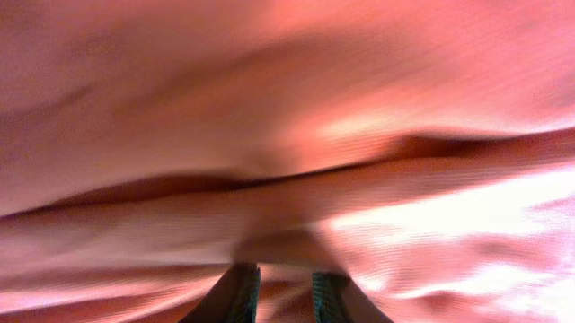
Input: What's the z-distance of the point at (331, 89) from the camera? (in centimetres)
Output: 6.4
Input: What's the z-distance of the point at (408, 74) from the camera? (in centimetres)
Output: 6.3
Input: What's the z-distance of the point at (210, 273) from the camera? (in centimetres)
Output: 9.2
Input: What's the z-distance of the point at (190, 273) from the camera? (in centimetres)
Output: 9.2
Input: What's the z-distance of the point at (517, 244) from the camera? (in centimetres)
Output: 9.0
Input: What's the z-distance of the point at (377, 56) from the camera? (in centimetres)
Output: 6.2
